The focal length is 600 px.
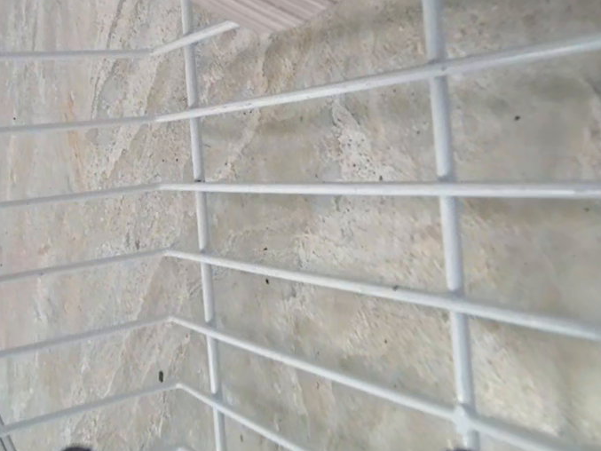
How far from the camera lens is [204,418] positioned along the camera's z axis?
0.289 metres

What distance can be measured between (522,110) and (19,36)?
40.2 centimetres

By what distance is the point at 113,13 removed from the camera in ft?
1.015

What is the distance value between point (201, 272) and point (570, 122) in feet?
0.580

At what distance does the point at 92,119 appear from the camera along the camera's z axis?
0.325 metres

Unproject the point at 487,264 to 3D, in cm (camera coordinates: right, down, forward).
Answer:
(4.9, 0.9, 16.3)

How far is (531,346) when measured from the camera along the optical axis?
0.158m

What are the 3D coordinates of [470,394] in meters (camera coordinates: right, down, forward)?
(0.046, 0.042, 0.173)

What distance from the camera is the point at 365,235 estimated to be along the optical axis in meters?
0.195

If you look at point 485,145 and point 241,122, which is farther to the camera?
point 241,122

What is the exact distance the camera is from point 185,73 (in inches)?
10.30

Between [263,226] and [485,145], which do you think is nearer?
[485,145]

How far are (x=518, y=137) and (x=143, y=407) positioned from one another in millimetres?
261

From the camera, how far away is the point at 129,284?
1.091 feet

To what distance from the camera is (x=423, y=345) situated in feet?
0.603

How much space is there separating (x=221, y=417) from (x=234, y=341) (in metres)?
0.039

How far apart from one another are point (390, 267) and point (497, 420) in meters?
0.048

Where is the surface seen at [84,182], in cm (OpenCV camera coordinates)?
(-13.6, -2.6, 36.7)

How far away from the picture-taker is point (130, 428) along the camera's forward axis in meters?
0.352

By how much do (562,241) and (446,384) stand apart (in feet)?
0.179
